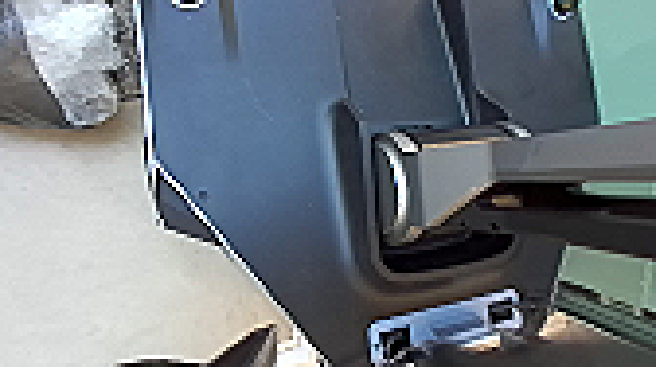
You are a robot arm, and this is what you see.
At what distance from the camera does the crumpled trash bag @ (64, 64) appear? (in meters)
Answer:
0.517 meters.
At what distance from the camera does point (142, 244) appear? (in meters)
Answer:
0.627 meters.
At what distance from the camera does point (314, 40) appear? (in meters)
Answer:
0.427 meters.
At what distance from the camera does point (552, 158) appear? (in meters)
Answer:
0.252 meters.
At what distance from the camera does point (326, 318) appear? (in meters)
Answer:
0.401 meters.
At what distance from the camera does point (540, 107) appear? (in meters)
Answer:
0.526 meters.
